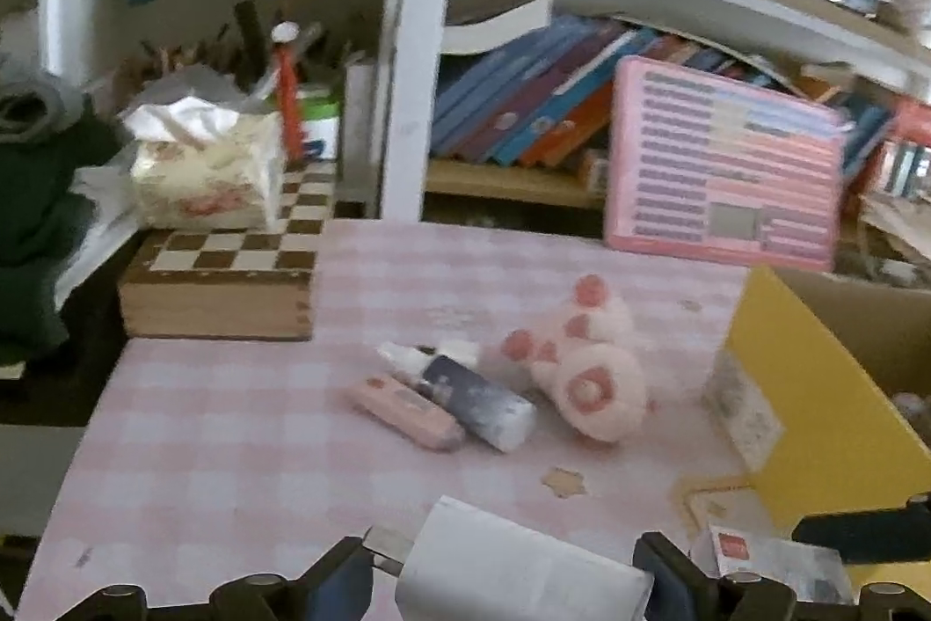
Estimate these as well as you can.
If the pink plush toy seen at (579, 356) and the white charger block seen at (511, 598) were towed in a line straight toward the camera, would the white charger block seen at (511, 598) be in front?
Yes.
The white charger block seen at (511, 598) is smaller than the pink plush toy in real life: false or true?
True.
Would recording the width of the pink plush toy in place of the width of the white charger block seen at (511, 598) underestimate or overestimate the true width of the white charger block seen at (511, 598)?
Overestimate.
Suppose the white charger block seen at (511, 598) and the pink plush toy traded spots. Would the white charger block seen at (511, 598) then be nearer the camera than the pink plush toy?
No.
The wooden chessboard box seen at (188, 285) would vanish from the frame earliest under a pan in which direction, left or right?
Right.
